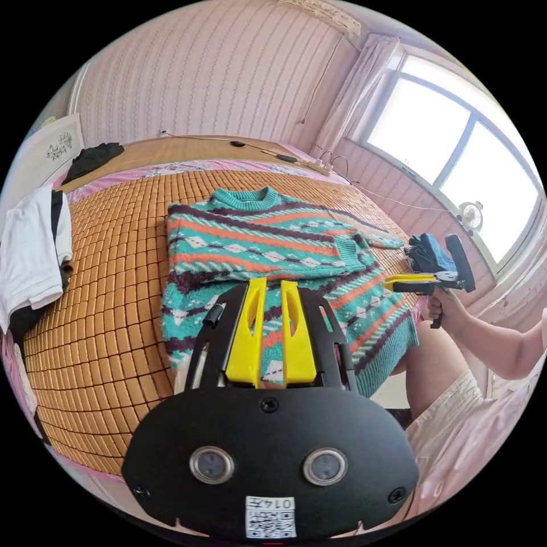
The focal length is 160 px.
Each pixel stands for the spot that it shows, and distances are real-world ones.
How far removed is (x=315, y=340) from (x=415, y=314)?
1.733 ft

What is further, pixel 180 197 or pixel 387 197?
pixel 387 197

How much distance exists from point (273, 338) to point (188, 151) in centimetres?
99.5

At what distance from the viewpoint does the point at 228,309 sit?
0.297ft

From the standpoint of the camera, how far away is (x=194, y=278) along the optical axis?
0.225 metres

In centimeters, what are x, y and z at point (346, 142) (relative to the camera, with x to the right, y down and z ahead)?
(76.8, -146.0, 123.9)

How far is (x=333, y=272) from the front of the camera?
31.8cm

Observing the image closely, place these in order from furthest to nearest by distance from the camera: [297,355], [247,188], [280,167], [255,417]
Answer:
[280,167] → [247,188] → [297,355] → [255,417]

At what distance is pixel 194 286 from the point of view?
22.7 cm

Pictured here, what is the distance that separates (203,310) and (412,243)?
2.563ft

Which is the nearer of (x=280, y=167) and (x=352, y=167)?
(x=280, y=167)

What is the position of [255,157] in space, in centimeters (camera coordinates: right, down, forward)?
(-11.0, -69.2, 75.7)

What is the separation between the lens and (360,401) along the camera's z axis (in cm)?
4.5

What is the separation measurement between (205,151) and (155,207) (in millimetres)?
627

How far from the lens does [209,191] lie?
0.421 meters

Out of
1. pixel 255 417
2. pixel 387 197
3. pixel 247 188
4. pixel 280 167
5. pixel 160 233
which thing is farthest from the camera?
pixel 387 197

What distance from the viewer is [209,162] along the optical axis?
0.572 meters

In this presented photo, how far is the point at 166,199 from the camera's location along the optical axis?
1.149 feet

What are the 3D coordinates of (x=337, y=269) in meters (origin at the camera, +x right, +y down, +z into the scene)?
(0.133, -0.022, 0.327)

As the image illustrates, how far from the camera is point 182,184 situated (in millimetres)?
416

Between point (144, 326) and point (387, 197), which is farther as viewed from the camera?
point (387, 197)

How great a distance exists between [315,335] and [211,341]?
5.2 cm

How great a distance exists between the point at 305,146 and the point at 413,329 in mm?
1983
